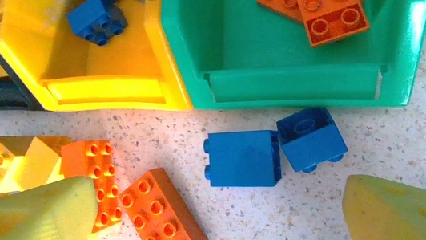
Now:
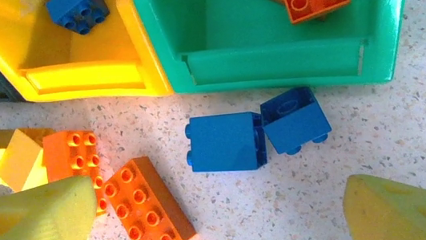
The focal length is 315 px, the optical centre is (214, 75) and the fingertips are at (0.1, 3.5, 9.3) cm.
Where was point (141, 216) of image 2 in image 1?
[158, 227]
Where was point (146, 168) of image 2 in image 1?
[161, 179]
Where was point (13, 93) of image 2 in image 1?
[32, 102]
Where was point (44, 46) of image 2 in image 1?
[64, 57]
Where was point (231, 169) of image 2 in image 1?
[248, 185]
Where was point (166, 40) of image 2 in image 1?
[191, 59]
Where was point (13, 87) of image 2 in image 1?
[33, 96]
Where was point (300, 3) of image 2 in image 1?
[320, 27]
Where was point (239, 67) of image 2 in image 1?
[259, 87]
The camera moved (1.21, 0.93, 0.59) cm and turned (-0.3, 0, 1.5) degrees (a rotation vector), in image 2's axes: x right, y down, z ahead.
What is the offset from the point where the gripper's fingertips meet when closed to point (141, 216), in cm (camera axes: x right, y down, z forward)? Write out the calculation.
Match in image 1: (158, 227)
Lens distortion: small
Corrected for the turn = (158, 227) rotated by (0.3, 0, -1.5) degrees = (162, 226)
Disparity in x = 162 - 141 = 21 px
Pixels from centre = 162 - 214 = -52 px
Depth = (focal length * move right - pixels from centre * move ahead) / disparity = (315 * 1.21 - (-52) * 0.59) / 21 = (381.15 - (-30.68)) / 21 = 411.83 / 21 = 19.6 cm
Right of the camera = (x - centre x) * depth / focal length = (141 - 214) * 19.6 / 315 = -4.5 cm
Down from the camera = (y - centre y) * depth / focal length = (216 - 75) * 19.6 / 315 = 8.8 cm
Offset = (right, down, depth) - fingertips = (-4.5, 8.8, 19.6) - (0.1, 3.5, 9.3) = (-4.6, 5.3, 10.3) cm
Would closing now pinch that exact spot? no
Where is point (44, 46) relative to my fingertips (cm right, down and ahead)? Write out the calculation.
Match in image 1: (64, 57)
Lens distortion: small
Corrected for the turn = (64, 57) rotated by (0.3, 0, -1.5) degrees = (64, 59)
Disparity in x = 64 - 44 = 20 px
Pixels from centre = 64 - 214 = -150 px
Depth = (focal length * move right - pixels from centre * move ahead) / disparity = (315 * 1.21 - (-150) * 0.59) / 20 = (381.15 - (-88.5)) / 20 = 469.65 / 20 = 23.5 cm
Right of the camera = (x - centre x) * depth / focal length = (44 - 214) * 23.5 / 315 = -12.7 cm
Down from the camera = (y - centre y) * depth / focal length = (46 - 75) * 23.5 / 315 = -2.2 cm
Offset = (right, down, depth) - fingertips = (-12.7, -2.2, 23.5) - (0.1, 3.5, 9.3) = (-12.8, -5.7, 14.2) cm
Would closing now pinch that exact spot? no
